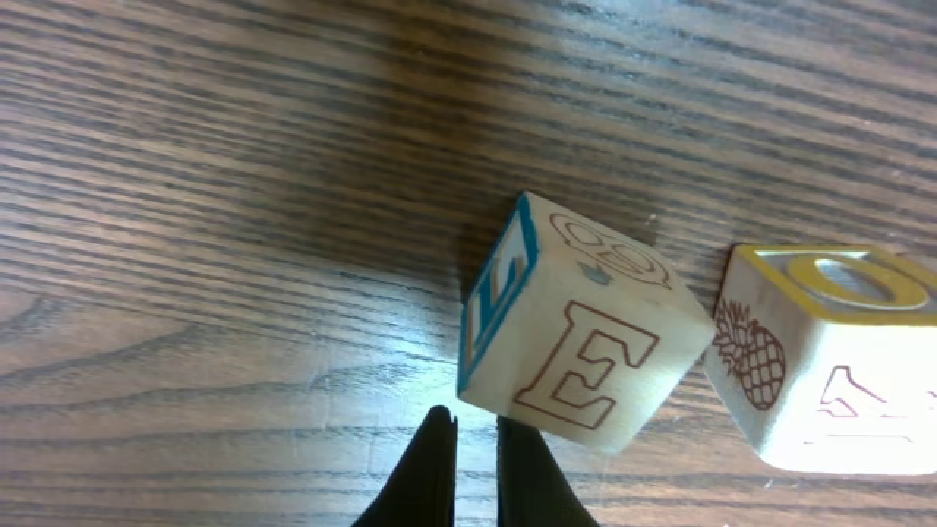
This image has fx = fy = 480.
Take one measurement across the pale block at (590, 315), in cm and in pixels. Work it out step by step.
True size ≈ 3.9 cm
Endpoints: (539, 428), (626, 237)
Size in pixels = √((626 - 539)² + (428 - 237)²) = 210 px
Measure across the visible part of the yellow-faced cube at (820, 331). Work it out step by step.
True size ≈ 4.2 cm
Endpoints: (820, 246), (820, 472)
Size in pixels = 472 - 246 = 226 px
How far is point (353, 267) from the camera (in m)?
0.100
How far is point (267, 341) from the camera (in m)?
0.108
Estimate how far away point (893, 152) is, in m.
0.087
